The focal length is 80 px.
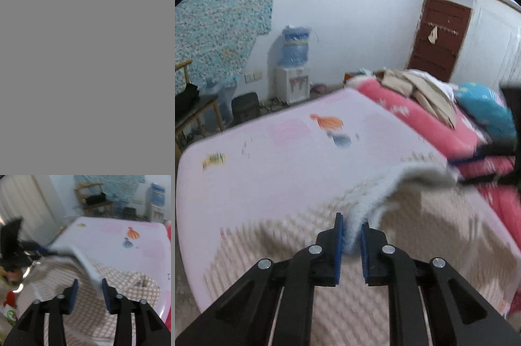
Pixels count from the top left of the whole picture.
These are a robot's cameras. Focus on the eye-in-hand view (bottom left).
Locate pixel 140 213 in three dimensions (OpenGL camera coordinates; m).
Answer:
(1.027, 0.916, -1.087)

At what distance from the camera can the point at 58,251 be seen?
0.211m

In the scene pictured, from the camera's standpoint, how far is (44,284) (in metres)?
0.264

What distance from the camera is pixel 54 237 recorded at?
1.480 meters

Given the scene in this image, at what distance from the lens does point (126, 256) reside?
0.873ft

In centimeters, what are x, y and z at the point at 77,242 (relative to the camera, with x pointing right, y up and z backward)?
(-3.7, 8.9, -39.2)

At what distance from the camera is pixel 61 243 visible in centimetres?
43.0

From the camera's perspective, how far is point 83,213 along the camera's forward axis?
1.407 metres

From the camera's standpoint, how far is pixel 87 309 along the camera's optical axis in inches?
6.96

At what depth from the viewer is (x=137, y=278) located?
0.570 feet

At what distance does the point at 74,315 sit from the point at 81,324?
0.031 m

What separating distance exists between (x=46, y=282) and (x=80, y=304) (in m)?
0.150

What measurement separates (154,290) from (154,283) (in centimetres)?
2.2

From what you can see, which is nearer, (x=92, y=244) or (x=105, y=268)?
(x=105, y=268)

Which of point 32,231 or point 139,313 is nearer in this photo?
point 139,313

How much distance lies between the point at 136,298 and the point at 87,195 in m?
1.704

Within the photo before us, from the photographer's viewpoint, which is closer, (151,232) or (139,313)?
(139,313)
